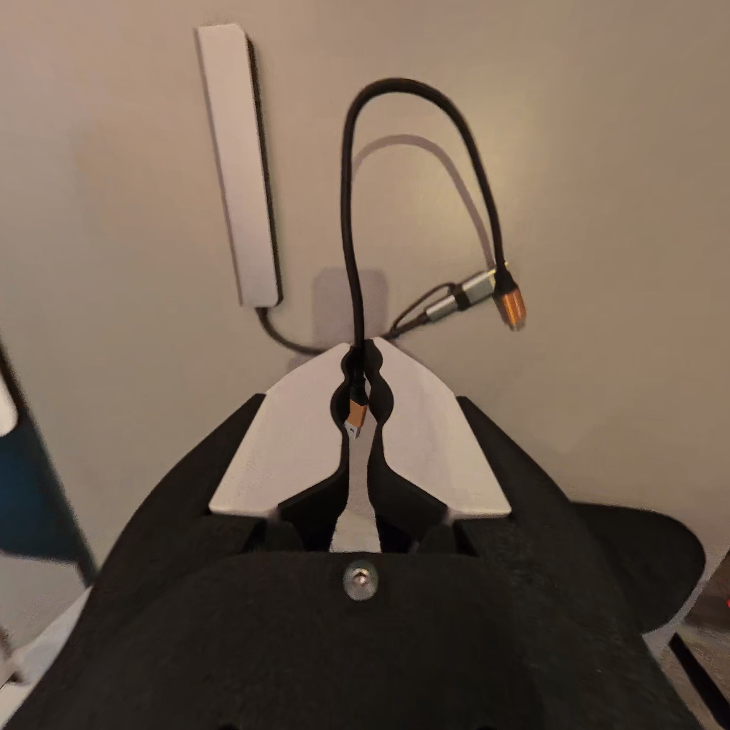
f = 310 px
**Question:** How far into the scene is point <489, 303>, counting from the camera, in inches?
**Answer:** Roughly 7.6 in.

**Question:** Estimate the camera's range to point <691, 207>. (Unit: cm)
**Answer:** Its depth is about 16.3 cm.

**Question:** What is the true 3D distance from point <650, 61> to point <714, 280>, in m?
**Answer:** Looks like 0.118 m.

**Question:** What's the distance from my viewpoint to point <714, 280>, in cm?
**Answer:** Its depth is about 17.4 cm.

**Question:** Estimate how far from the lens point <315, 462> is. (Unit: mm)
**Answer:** Its depth is about 73 mm.

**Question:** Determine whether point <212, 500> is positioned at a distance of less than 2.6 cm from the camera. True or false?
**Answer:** False

